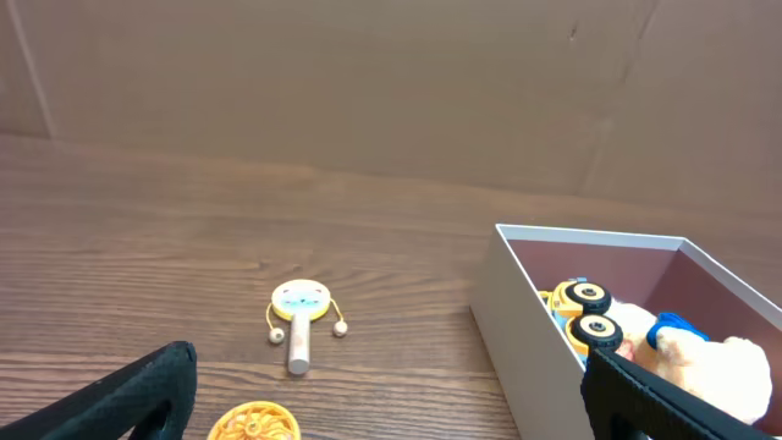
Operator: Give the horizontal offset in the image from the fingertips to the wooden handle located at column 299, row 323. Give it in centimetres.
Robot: Close to 7.3 cm to the left.
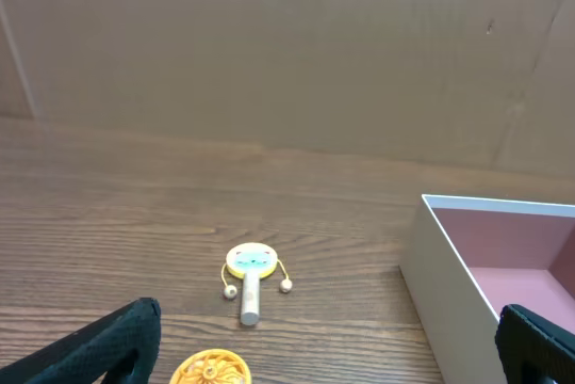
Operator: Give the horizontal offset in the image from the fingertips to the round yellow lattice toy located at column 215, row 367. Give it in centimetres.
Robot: Close to 7.6 cm to the left.
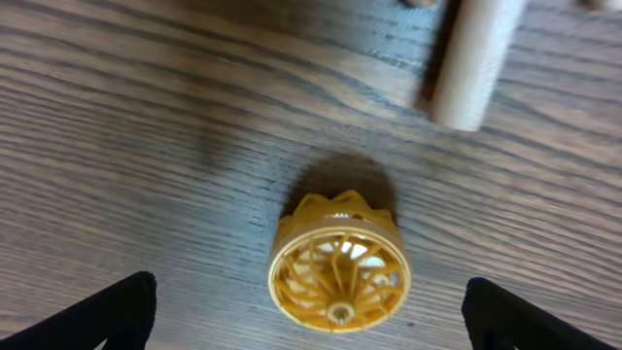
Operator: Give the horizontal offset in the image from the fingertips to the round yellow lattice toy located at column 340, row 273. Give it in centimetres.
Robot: Close to 1.0 cm to the right.
